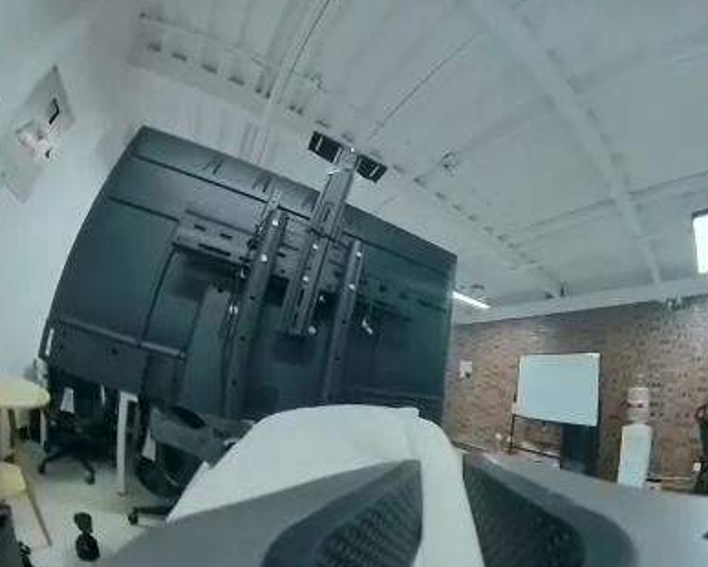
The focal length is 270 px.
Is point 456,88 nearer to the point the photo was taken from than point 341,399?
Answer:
no
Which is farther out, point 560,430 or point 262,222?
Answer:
Point 560,430 lies farther out.
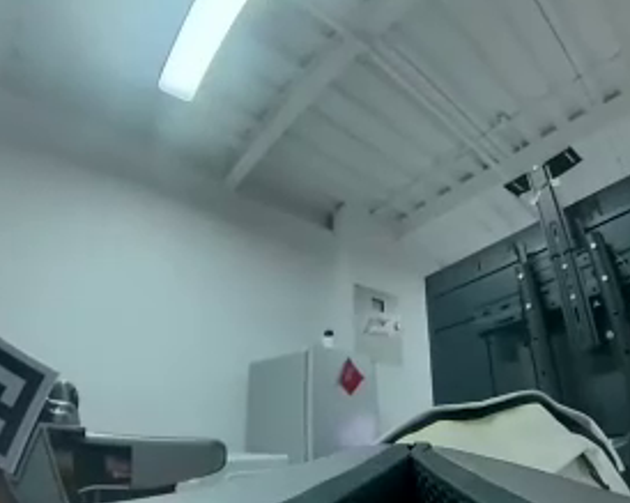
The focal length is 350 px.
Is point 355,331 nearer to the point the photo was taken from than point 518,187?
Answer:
no
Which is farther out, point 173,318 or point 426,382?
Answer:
Point 426,382 lies farther out.
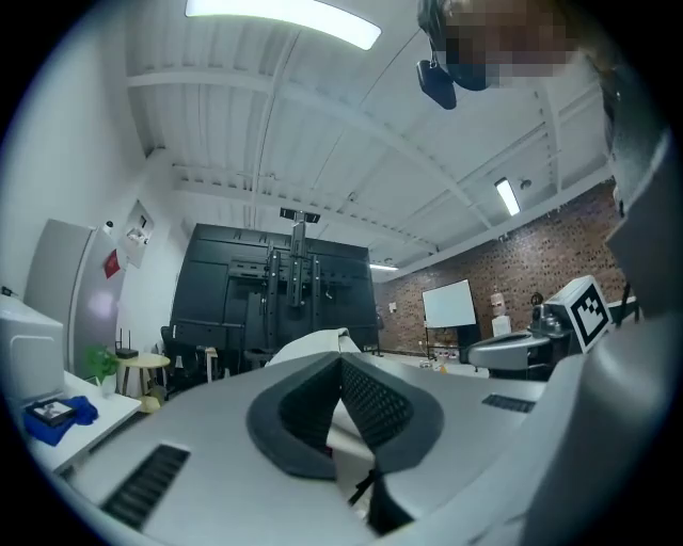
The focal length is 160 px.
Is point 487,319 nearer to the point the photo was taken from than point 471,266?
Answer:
yes
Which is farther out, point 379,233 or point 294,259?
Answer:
Point 379,233 lies farther out.
